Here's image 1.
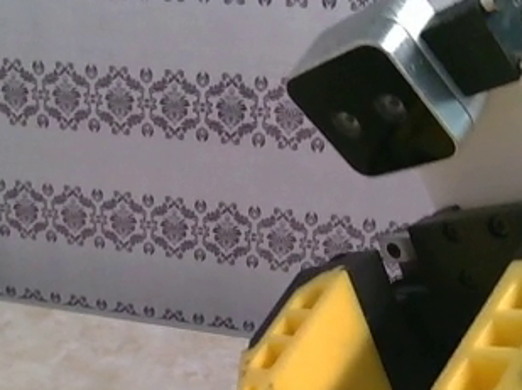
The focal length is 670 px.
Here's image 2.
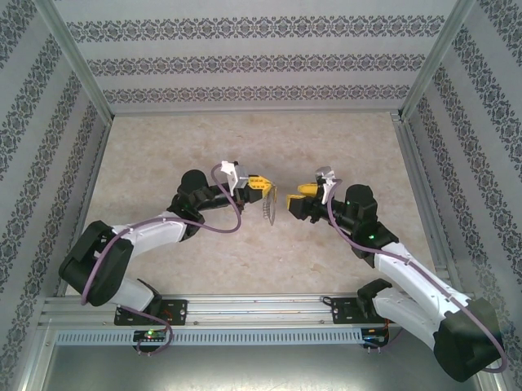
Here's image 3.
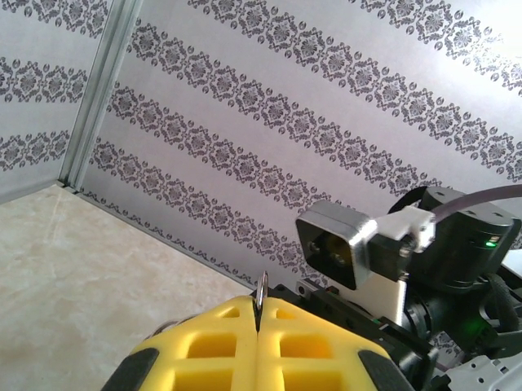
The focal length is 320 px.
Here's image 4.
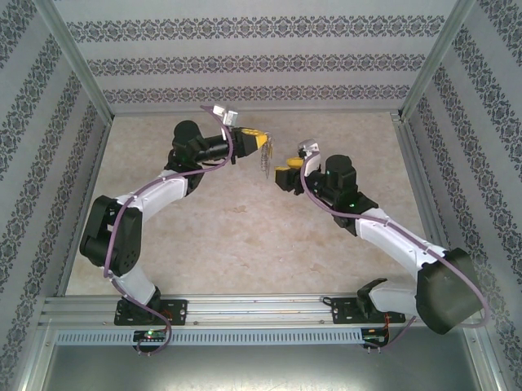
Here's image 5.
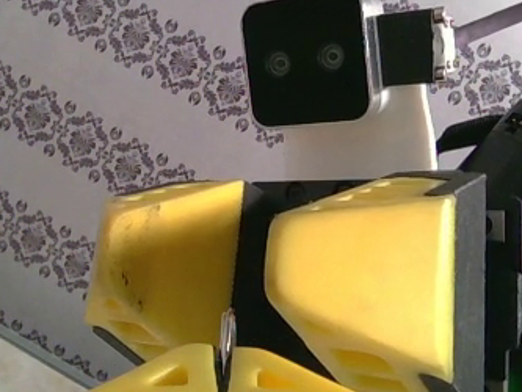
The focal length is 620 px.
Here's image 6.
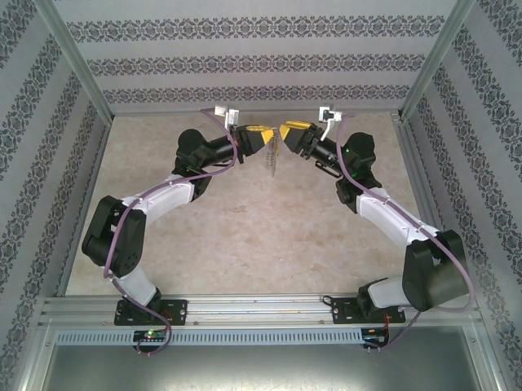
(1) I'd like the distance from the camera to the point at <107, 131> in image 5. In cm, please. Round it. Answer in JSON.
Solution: {"answer_cm": 68}
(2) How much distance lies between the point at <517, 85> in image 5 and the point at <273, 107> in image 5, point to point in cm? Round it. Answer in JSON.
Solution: {"answer_cm": 52}
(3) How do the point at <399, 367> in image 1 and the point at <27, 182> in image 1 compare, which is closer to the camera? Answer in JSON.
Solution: {"answer": "point at <399, 367> in image 1"}
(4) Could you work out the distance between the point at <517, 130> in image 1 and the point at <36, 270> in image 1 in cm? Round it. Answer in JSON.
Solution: {"answer_cm": 70}
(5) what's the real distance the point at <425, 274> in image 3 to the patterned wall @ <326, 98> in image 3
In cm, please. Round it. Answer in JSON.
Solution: {"answer_cm": 48}
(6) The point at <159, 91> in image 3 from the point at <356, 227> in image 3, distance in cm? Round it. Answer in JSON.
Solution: {"answer_cm": 62}
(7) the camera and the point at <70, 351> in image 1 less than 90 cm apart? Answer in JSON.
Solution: {"answer": true}
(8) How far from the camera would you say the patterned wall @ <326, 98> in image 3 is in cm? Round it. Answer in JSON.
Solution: {"answer_cm": 63}
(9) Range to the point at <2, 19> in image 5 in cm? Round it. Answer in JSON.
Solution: {"answer_cm": 66}
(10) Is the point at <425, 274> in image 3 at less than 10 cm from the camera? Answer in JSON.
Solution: {"answer": false}
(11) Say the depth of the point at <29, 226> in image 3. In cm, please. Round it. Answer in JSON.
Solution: {"answer_cm": 53}
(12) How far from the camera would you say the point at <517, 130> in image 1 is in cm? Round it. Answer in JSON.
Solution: {"answer_cm": 18}
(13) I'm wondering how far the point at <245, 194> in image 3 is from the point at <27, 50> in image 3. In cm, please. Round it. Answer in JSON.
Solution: {"answer_cm": 45}
